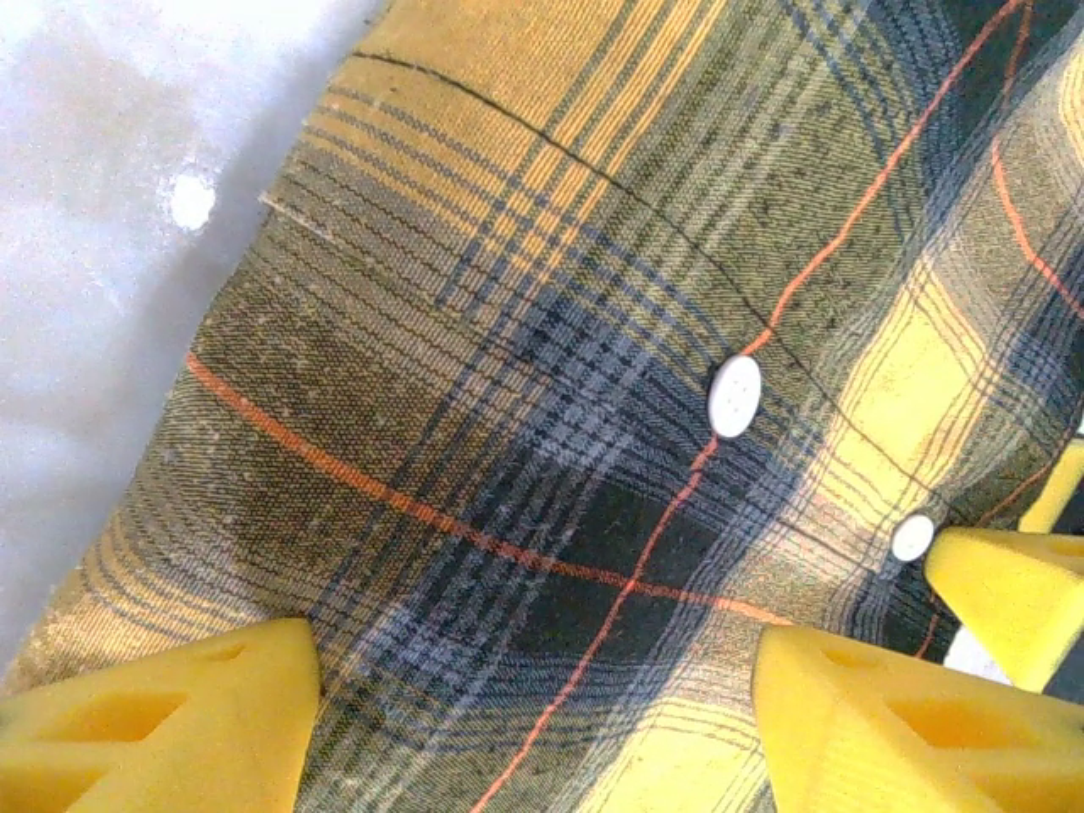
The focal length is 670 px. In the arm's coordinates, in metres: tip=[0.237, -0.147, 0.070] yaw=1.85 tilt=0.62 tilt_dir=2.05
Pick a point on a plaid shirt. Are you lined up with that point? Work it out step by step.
Plaid shirt: pixel (434, 444)
Spot straight below the gripper: (495, 616)
Offset right in the image: about -0.008 m
Offset up in the image: about 0.029 m
Image right, in the arm's axes = (cos(yaw), sin(yaw)) = (cos(1.85), sin(1.85)) = (-0.276, 0.961)
Image up, in the arm's axes = (-sin(yaw), cos(yaw)) = (-0.961, -0.276)
Move = offset right * image right + offset up * image up = -0.008 * (-0.276, 0.961) + 0.029 * (-0.961, -0.276) = (-0.026, -0.016) m
Target = tip + move = (0.237, -0.147) + (-0.026, -0.016) = (0.211, -0.163) m
Distance to move = sqrt((-0.026)^2 + (-0.016)^2) = 0.031 m
Lined up (within 0.02 m)? 0.031 >= 0.02, so no
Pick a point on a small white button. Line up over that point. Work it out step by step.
Small white button: pixel (912, 534)
Spot straight below the gripper: (495, 616)
Offset right in the image: about 0.113 m
Offset up in the image: about -0.018 m, after correcting for the viewing angle (in raw pixels, the point is above the landing spot)
Image right, in the arm's axes = (cos(yaw), sin(yaw)) = (cos(1.85), sin(1.85)) = (-0.276, 0.961)
Image up, in the arm's axes = (-sin(yaw), cos(yaw)) = (-0.961, -0.276)
Move = offset right * image right + offset up * image up = 0.113 * (-0.276, 0.961) + (-0.018) * (-0.961, -0.276) = (-0.014, 0.114) m
Target = tip + move = (0.237, -0.147) + (-0.014, 0.114) = (0.223, -0.033) m
Distance to move = sqrt((-0.014)^2 + 0.114^2) = 0.115 m
Already lined up (within 0.02 m)? 0.115 >= 0.02, so no
